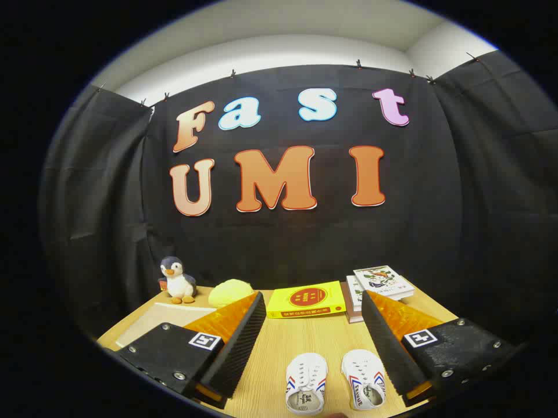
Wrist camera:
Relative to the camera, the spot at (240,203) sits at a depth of 87 cm.
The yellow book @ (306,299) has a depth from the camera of 54 cm.
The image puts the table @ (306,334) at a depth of 42 cm.
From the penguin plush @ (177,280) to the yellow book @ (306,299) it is 52 cm.
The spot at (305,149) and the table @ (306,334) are 81 cm apart.
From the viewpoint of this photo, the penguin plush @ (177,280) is 66 cm away.
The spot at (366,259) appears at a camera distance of 77 cm.
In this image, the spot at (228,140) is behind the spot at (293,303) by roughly 34 cm.
